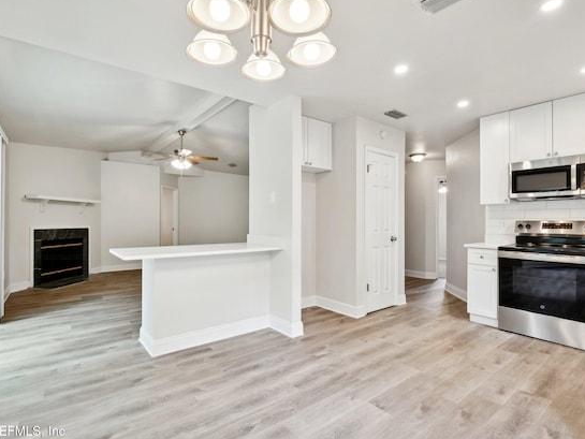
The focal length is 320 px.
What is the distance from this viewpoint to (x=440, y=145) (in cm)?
537

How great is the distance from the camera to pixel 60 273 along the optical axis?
238 inches

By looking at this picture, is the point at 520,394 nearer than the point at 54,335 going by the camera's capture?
Yes

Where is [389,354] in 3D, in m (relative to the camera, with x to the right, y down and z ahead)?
(0.86, 1.20, 2.81)

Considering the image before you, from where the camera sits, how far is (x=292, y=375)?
242 centimetres

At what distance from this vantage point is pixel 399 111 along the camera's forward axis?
12.4 ft

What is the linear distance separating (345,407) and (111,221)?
668 cm

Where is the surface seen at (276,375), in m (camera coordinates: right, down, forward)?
(-0.12, 1.20, 2.42)

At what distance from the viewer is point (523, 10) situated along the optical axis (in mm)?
1945

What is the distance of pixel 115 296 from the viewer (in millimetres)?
4805

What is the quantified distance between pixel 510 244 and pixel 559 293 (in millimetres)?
833

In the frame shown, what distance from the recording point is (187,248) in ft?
10.5

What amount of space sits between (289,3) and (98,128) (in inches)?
195

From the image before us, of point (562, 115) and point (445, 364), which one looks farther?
point (562, 115)

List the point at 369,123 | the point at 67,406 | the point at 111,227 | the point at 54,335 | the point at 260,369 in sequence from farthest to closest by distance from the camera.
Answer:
the point at 111,227 → the point at 369,123 → the point at 54,335 → the point at 260,369 → the point at 67,406

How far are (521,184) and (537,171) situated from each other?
19cm

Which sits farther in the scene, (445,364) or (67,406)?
(445,364)

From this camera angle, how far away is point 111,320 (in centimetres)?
369

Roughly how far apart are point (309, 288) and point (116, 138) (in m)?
4.56

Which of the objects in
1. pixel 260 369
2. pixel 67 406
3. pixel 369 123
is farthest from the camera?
pixel 369 123

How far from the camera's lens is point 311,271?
4390 mm

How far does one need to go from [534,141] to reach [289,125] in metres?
2.68

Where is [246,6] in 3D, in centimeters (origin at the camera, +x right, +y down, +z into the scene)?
(-20, -92, 137)
